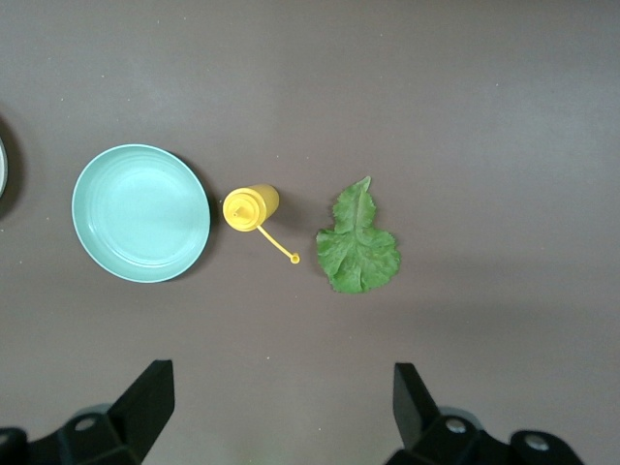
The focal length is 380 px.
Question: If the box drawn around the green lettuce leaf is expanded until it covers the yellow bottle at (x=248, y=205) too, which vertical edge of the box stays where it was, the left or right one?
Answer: right

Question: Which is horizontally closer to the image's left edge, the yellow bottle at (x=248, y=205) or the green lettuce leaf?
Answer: the yellow bottle

